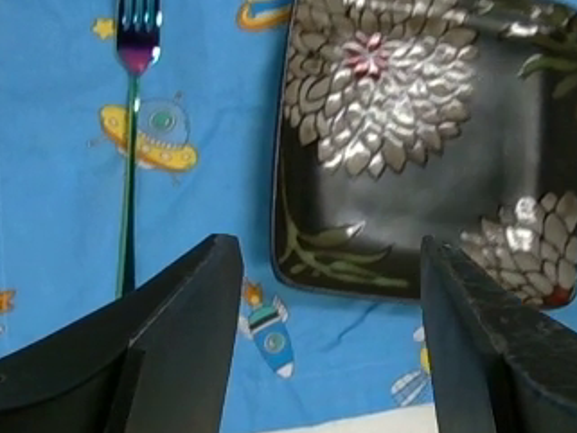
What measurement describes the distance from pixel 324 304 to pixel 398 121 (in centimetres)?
11.6

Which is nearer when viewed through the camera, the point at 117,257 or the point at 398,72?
the point at 117,257

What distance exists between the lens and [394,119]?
0.412 meters

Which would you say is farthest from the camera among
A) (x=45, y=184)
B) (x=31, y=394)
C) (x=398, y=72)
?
(x=398, y=72)

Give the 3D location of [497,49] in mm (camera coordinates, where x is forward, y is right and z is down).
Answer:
(421, 129, -104)

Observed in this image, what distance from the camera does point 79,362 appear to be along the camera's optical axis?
0.085 m

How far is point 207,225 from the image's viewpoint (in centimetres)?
39.4

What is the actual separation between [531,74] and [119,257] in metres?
0.267

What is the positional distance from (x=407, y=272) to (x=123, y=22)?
210mm

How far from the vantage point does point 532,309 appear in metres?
0.099

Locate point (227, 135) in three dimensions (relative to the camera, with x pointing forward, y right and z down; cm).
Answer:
(39.7, -3.4, -4.6)

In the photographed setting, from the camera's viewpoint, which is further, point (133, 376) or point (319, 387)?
point (319, 387)

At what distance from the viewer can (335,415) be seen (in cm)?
40.5

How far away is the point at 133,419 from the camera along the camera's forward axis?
84mm

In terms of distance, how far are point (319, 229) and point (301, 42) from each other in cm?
10.5

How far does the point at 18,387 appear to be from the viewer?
0.075 meters

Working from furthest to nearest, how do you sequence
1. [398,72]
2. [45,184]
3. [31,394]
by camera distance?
[398,72] > [45,184] > [31,394]

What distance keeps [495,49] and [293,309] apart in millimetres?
200

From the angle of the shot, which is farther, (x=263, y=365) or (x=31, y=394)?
(x=263, y=365)

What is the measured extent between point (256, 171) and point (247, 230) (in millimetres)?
34

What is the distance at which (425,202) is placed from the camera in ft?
1.345

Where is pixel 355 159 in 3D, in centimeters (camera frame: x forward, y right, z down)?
(40.4, 3.9, -3.3)

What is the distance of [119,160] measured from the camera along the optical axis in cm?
38.6
